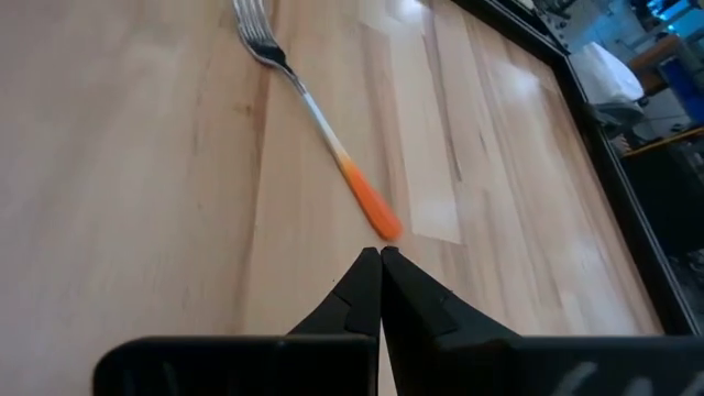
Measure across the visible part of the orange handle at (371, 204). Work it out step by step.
Actual size ≈ 5.0 cm
Endpoints: (342, 166), (397, 238)
Size in the image = sqrt((397 - 342)^2 + (238 - 166)^2) = 91 px
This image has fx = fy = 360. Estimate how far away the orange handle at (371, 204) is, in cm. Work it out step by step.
Distance = focal length * actual size / size in the image = 360 * 5.0 / 91 = 19.8 cm
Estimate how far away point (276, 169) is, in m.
0.179
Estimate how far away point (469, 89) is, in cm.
33.1
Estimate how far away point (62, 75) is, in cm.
14.3
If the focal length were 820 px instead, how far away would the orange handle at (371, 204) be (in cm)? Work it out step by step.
Distance = focal length * actual size / size in the image = 820 * 5.0 / 91 = 45.1 cm
